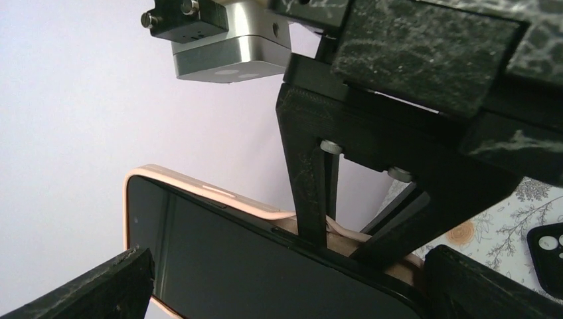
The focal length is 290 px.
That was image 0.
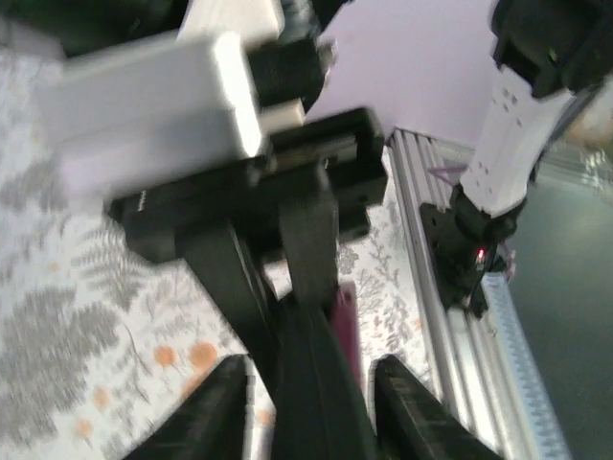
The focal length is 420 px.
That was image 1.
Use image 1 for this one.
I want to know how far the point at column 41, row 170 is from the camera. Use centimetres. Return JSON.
{"result_cm": 52.7}
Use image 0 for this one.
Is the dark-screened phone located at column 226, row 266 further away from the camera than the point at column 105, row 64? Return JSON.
{"result": false}
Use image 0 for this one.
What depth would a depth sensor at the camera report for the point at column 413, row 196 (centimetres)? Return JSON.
{"result_cm": 10.0}
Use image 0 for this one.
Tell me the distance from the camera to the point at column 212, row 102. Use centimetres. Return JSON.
{"result_cm": 41.5}
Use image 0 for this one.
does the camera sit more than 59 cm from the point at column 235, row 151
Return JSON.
{"result": false}
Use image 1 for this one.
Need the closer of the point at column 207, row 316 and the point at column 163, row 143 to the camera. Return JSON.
{"result": "point at column 163, row 143"}
